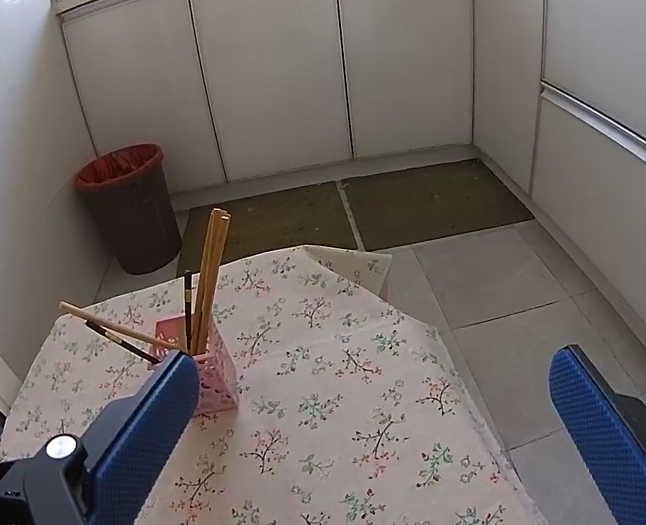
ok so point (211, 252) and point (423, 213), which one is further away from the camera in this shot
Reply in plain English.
I think point (423, 213).
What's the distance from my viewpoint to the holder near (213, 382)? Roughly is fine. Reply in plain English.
46 cm or so.
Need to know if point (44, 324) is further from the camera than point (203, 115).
No
